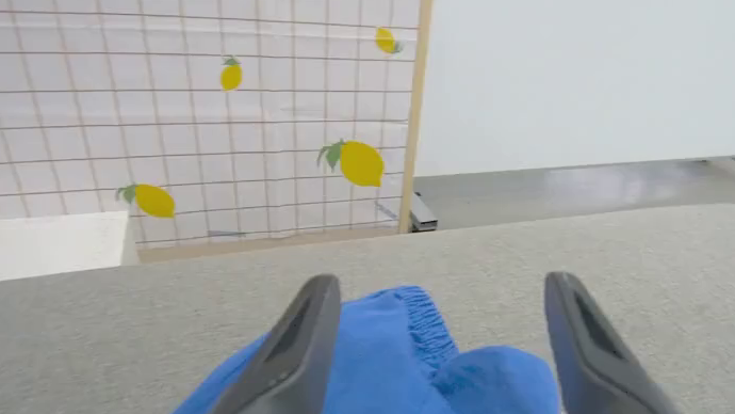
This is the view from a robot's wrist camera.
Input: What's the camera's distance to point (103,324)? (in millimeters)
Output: 319 mm
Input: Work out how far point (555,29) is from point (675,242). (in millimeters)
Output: 747 mm
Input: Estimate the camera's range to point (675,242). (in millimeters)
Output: 450 mm
